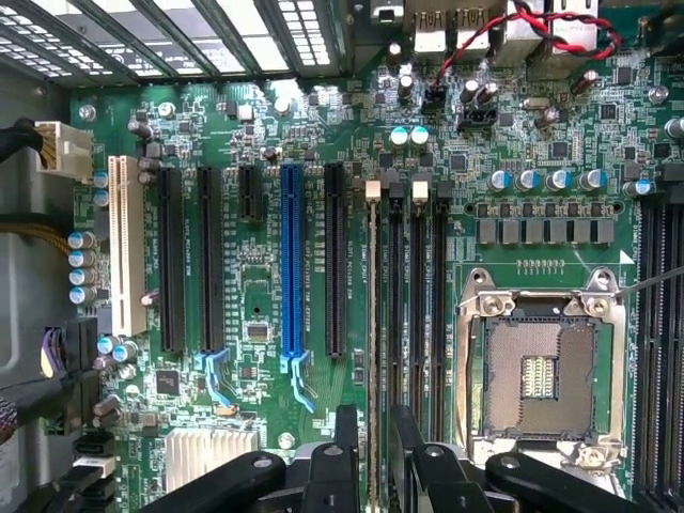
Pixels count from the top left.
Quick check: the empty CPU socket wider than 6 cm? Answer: Nope
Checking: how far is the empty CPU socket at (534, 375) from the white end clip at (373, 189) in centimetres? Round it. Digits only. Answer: 12
